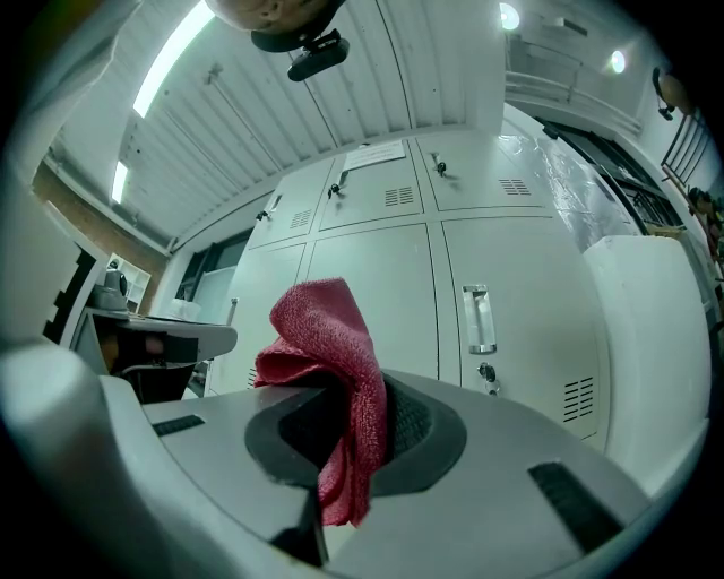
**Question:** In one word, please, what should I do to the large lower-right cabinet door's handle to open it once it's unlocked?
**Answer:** Pull

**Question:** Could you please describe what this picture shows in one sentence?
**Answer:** A fisheye view from a gripper shows a red cloth held in front of a pale metal cabinet with several doors, in a room with a ribbed white ceiling and bright lights.

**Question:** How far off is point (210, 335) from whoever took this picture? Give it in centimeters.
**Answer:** 13.3 cm.

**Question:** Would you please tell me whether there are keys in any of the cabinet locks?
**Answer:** Yes, there are.

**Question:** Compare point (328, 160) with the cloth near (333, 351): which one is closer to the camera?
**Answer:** The cloth near (333, 351).

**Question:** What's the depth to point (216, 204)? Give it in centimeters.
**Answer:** 209.7 cm.

